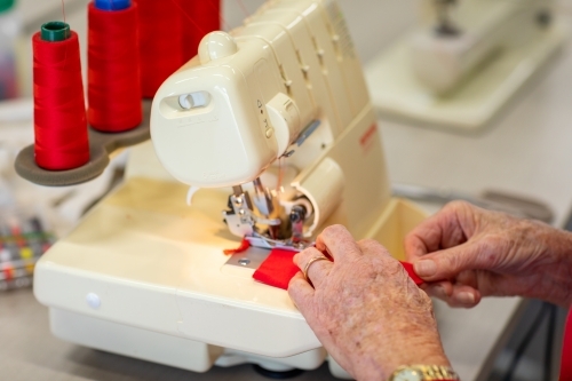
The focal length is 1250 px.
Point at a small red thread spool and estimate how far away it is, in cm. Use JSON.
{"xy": [58, 100], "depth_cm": 93.1}
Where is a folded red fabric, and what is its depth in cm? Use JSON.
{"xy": [288, 269], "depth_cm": 94.9}
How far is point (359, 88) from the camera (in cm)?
109.5
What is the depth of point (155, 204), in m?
1.054
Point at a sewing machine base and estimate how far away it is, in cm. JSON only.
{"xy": [179, 285], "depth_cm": 94.0}
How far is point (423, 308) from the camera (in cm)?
89.3
